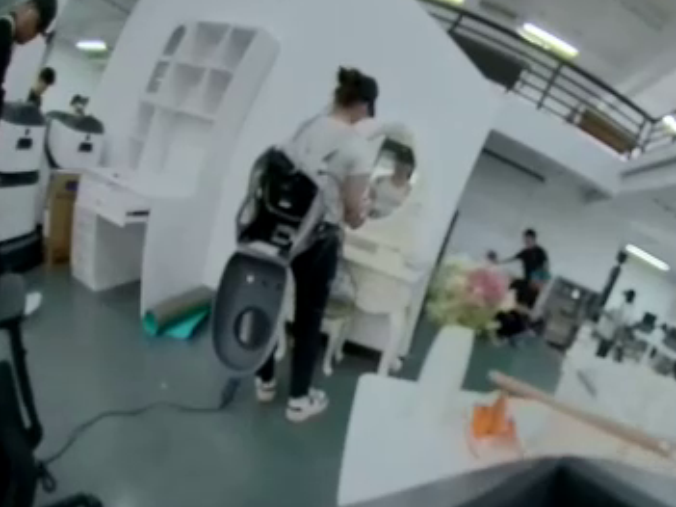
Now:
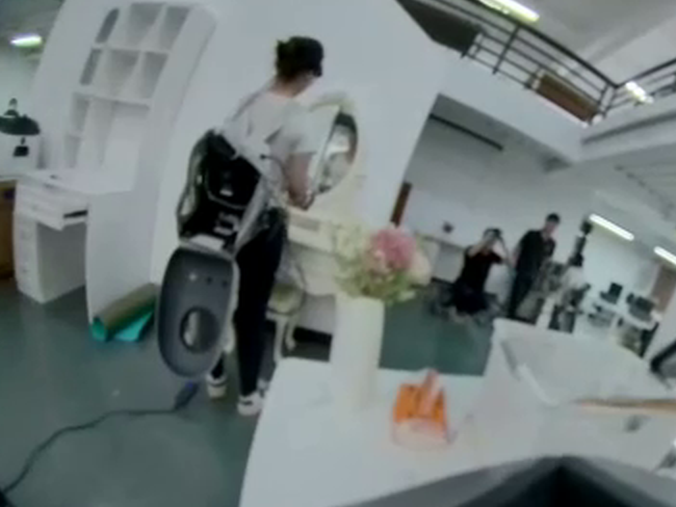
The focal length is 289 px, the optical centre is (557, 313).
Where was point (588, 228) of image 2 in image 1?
[623, 258]
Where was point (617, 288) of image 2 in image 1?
[651, 318]
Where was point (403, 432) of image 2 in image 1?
[483, 448]
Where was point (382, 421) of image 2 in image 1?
[460, 435]
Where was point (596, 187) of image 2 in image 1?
[632, 219]
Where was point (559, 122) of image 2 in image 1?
[600, 156]
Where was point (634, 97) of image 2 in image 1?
[672, 132]
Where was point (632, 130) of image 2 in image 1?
[671, 164]
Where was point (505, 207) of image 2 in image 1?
[544, 236]
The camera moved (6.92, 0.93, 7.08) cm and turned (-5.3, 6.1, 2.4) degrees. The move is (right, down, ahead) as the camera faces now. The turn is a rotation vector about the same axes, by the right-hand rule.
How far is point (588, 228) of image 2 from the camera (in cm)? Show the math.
Same point in image 1: (623, 258)
Lens distortion: small
With the camera's turn undone = (623, 258) rotated by (5.3, -6.1, -2.4) degrees = (589, 229)
Parallax in x = 589 - 588 = 1 px, too small to triangulate
Depth by eye: about 494.7 cm
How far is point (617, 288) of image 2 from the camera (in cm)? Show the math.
Same point in image 1: (651, 318)
Lens distortion: small
With the camera's turn undone = (651, 318) rotated by (5.3, -6.1, -2.4) degrees = (618, 288)
Parallax in x = 618 - 617 = 1 px, too small to triangulate
Depth by eye: about 536.3 cm
